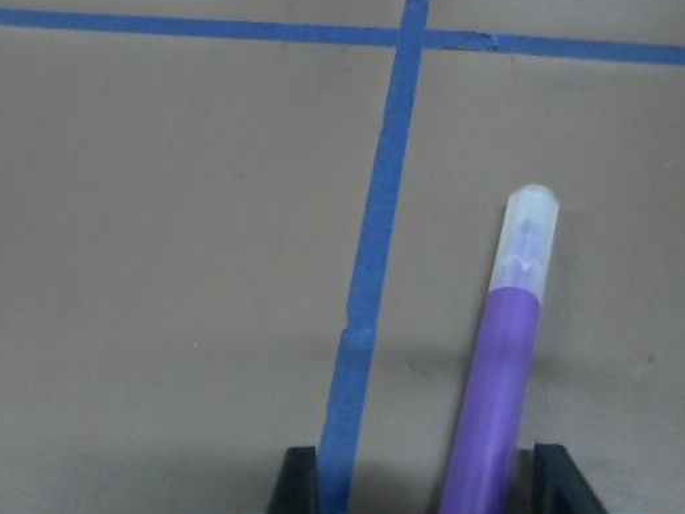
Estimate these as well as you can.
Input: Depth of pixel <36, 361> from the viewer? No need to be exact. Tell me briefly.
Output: Seen from the camera, pixel <36, 361> lies at a depth of 7 inches.
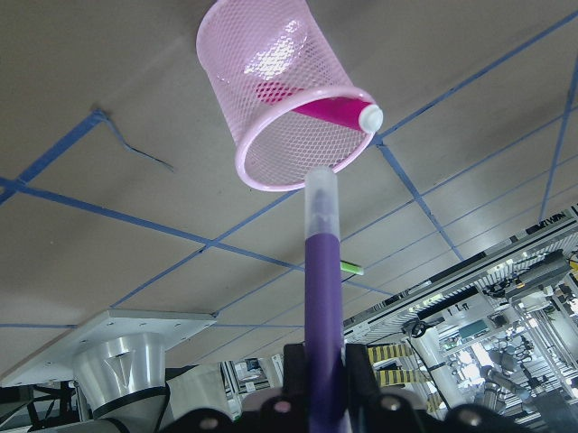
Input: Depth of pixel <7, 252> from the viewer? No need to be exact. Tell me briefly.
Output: Seen from the camera, pixel <7, 252> lies at a depth of 15 inches.
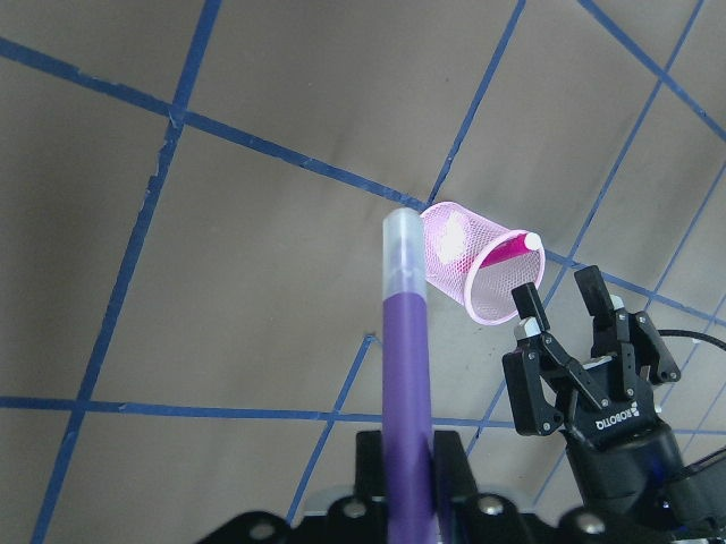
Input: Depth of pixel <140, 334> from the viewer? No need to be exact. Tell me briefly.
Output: Seen from the camera, pixel <140, 334> lies at a depth of 16 inches.
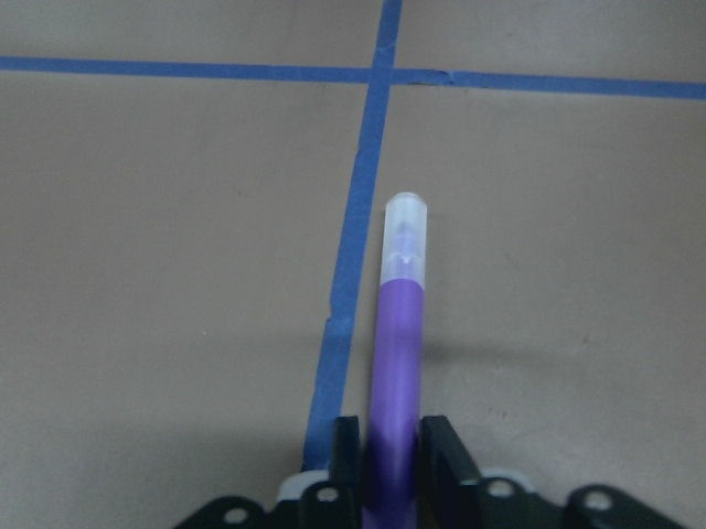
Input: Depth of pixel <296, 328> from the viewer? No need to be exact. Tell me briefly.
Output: Seen from the camera, pixel <296, 328> lies at a depth of 7 inches.
